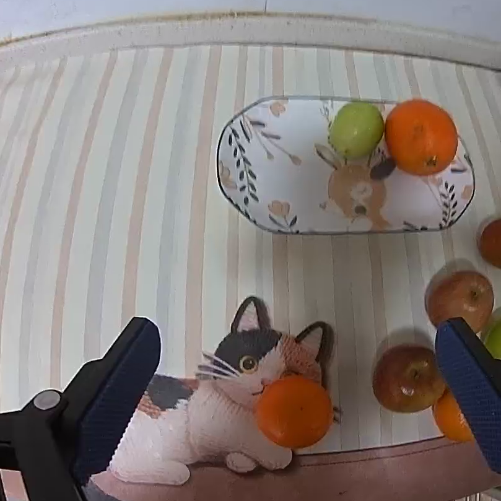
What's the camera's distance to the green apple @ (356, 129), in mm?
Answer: I'd say 361 mm.
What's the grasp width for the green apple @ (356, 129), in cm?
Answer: roughly 5.0 cm
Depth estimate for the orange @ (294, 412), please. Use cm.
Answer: 26.7 cm.
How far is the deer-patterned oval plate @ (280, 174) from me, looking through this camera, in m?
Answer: Close to 0.387 m.
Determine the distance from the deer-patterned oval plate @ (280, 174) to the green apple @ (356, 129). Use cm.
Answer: Around 8.9 cm, point to point.
